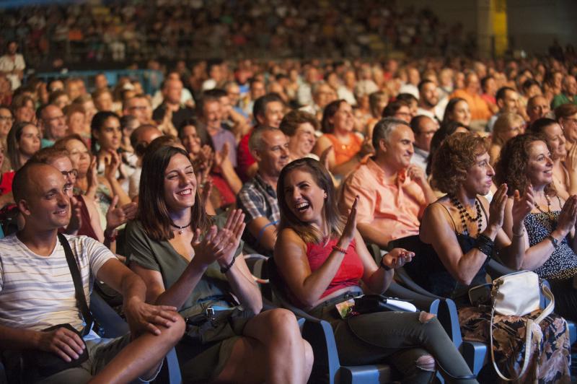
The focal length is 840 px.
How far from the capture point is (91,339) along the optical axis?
3145mm

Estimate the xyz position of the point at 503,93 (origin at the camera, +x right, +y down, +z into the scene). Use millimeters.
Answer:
(2007, -918, 7812)

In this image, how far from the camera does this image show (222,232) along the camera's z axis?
2.82m

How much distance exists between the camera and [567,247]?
427cm

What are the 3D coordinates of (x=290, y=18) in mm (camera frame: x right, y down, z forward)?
(40, -3848, 18594)

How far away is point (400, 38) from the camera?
730 inches

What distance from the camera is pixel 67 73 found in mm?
12117

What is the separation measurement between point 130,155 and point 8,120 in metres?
0.97

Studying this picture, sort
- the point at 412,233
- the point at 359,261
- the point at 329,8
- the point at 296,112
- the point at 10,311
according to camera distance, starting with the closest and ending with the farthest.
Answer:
the point at 10,311 < the point at 359,261 < the point at 412,233 < the point at 296,112 < the point at 329,8

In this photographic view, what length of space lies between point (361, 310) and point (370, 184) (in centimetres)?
142

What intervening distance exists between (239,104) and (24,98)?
3.83 meters

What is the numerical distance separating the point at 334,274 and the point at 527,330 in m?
0.88

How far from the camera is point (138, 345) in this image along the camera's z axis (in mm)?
2771

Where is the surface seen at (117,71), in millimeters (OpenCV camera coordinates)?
(-2730, -1914, 13359)

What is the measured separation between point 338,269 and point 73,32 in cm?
1238

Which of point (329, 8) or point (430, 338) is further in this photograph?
point (329, 8)

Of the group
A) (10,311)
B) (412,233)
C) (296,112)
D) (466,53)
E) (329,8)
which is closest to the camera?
(10,311)

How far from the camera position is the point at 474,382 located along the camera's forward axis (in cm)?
305

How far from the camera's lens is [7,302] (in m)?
2.93

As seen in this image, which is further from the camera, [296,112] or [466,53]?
[466,53]

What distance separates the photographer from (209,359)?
3.09 m

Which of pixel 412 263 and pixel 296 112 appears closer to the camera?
pixel 412 263

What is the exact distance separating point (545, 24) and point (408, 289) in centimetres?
715
